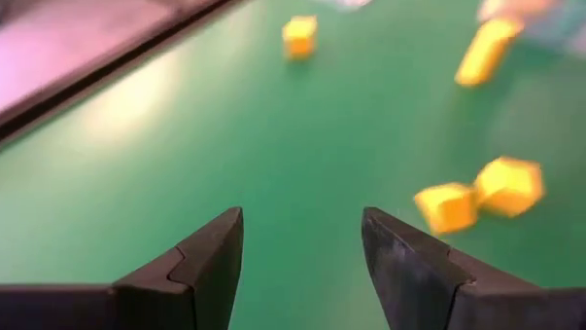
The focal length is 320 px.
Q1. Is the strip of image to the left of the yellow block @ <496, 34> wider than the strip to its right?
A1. Yes.

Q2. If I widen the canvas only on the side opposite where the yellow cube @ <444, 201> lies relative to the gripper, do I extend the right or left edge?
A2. Left.

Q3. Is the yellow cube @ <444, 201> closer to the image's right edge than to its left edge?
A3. Yes.

